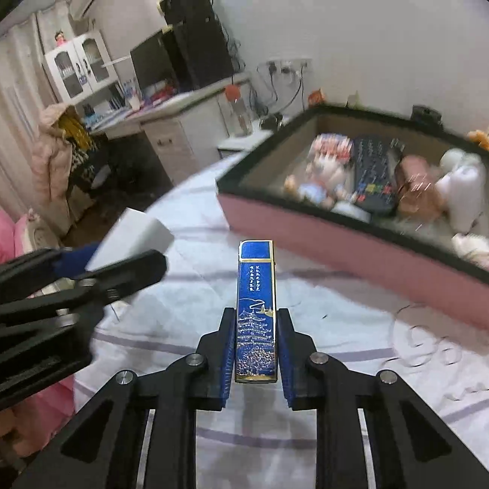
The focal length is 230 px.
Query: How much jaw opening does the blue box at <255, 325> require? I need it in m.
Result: Measured across, the blue box at <255, 325> comes to 0.019 m.
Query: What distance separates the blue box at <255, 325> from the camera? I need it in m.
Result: The distance from the camera to the blue box at <255, 325> is 0.107 m.
